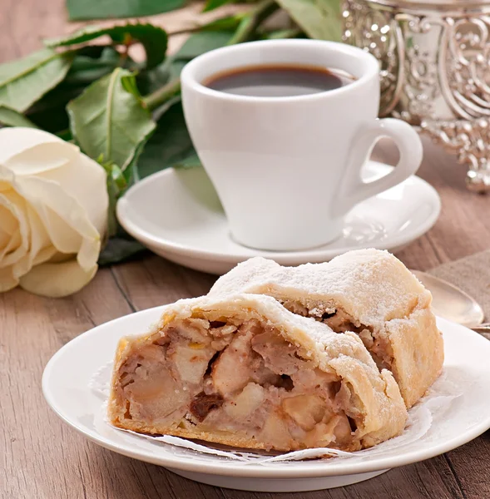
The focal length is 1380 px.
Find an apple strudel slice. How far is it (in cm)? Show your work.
Position in the image: (253, 379)
Opposite edges: (116, 362), (400, 397)
Size in the image = √((400 − 116)² + (397 − 362)²) = 286 px
True size ≈ 8.7 cm
Depth = focal length × true size ÷ size in the image = 1380 × 8.7 ÷ 286 = 42.0 cm
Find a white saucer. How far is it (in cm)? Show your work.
Position in the image: (212, 249)
Opposite edges: (120, 221), (437, 216)
Size in the image = √((437 − 120)² + (221 − 216)²) = 317 px
True size ≈ 13.3 cm
Depth = focal length × true size ÷ size in the image = 1380 × 13.3 ÷ 317 = 57.9 cm
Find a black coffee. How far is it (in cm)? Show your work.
Position in the image: (278, 81)
Opposite edges: (203, 82), (353, 79)
Size in the image = √((353 − 203)² + (82 − 79)²) = 150 px
True size ≈ 6.2 cm
Depth = focal length × true size ÷ size in the image = 1380 × 6.2 ÷ 150 = 57.0 cm
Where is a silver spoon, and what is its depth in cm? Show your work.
Position in the image: (452, 301)
Opposite edges: (412, 270), (489, 328)
Size in the image = √((489 − 412)² + (328 − 270)²) = 96 px
True size ≈ 3.6 cm
Depth = focal length × true size ÷ size in the image = 1380 × 3.6 ÷ 96 = 51.8 cm
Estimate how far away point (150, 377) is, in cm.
42.9
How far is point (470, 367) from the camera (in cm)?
44.9
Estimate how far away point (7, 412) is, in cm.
47.3
